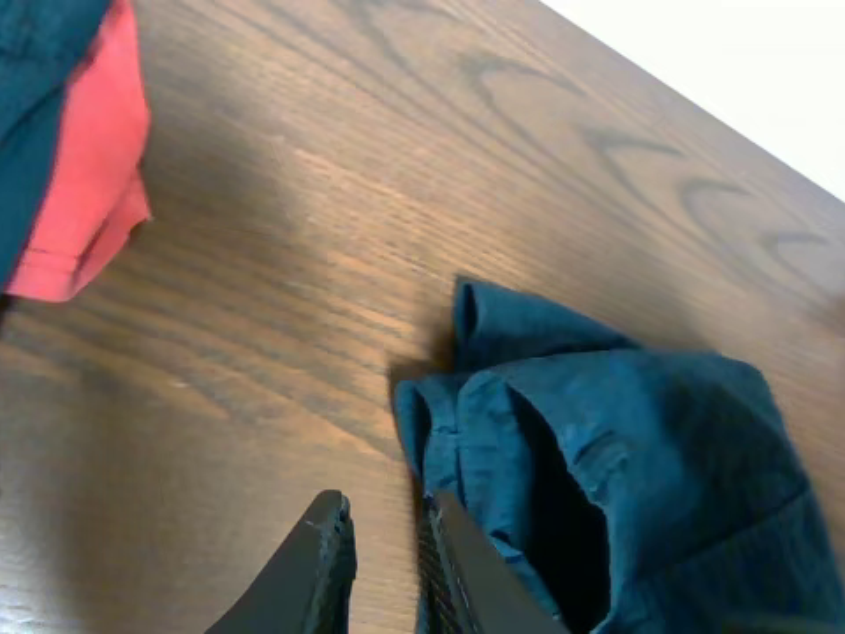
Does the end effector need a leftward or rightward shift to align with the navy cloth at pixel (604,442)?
right
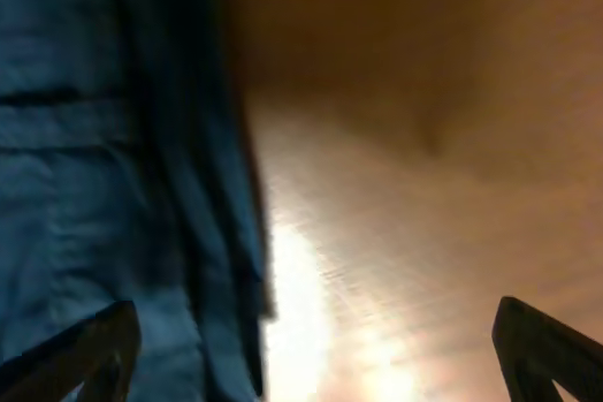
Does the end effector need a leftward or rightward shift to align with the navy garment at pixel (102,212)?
left
